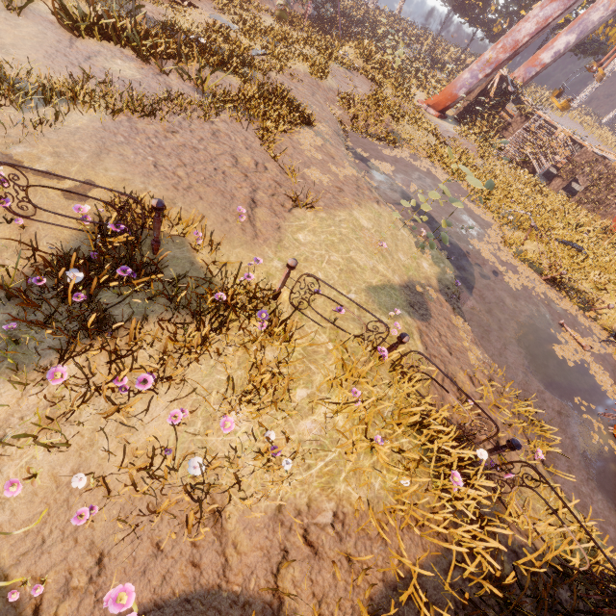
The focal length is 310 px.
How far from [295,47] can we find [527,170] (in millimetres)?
17034

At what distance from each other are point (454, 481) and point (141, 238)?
5.16m

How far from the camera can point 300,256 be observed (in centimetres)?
618

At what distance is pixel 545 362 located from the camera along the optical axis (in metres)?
8.51

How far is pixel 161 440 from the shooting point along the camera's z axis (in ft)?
11.1

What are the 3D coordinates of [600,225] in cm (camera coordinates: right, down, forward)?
(1741, -491, 1836)

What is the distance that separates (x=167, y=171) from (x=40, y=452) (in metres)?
5.28

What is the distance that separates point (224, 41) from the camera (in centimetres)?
1238

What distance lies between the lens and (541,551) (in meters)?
3.97

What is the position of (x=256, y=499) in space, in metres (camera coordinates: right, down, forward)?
(-0.53, 1.96, 3.15)

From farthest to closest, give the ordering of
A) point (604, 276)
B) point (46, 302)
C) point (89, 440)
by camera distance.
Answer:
1. point (604, 276)
2. point (46, 302)
3. point (89, 440)

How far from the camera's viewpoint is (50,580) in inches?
97.5

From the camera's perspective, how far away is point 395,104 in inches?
706

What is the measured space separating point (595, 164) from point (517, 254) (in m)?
15.1

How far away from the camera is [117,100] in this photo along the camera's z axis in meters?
6.97

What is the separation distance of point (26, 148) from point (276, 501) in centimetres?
665

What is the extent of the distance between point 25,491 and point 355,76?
23.8 metres

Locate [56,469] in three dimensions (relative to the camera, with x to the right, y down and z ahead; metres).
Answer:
(-2.46, 1.57, 3.01)

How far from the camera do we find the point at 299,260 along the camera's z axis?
240 inches

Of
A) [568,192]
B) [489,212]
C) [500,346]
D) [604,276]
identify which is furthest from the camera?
[568,192]

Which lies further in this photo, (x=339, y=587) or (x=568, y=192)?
(x=568, y=192)

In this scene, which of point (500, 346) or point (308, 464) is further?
point (500, 346)

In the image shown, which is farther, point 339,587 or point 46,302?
point 46,302
